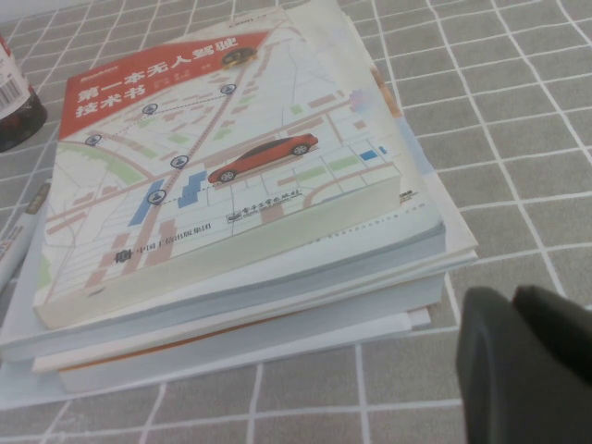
[request] Tell me how far into the scene the spot at column 584, row 302 sits, measured from the camera. Use centimeters. A rough figure will do. Leave out the unit.
[reply] 26
[request] What's the distance from my viewpoint to the spot at column 112, row 374 in centimeters? A rough figure will do. Leave out the unit.
[reply] 27
[request] Work out how far the spot at column 292, row 337 is from the camera's viewpoint. Use centimeters. A rough figure will do. Leave out the unit.
[reply] 27
[request] Find the distance between the spot at column 245, row 72 and the spot at column 172, row 311. Use centimeters. A rough figure will do. Leave out the unit.
[reply] 19
